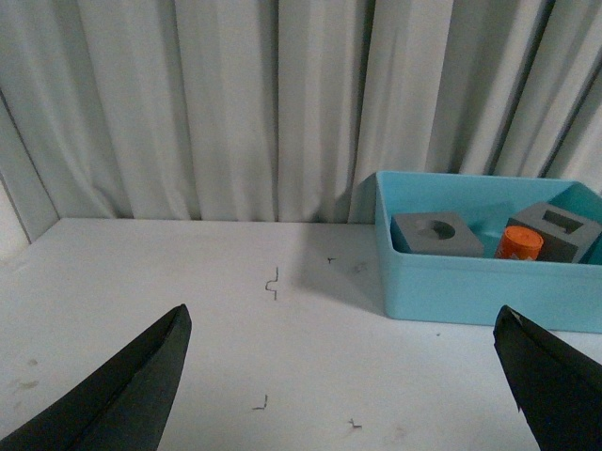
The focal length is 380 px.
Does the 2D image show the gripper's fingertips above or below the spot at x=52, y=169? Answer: below
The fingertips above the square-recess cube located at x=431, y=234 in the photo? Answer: no
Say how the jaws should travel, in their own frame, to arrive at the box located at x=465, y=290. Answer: 17.9 cm right, 20.3 cm down and 25.8 cm forward
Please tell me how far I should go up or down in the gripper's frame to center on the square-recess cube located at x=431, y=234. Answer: 17.9 cm down
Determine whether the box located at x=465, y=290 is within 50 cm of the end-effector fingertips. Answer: yes
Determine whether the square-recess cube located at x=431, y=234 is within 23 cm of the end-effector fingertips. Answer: no
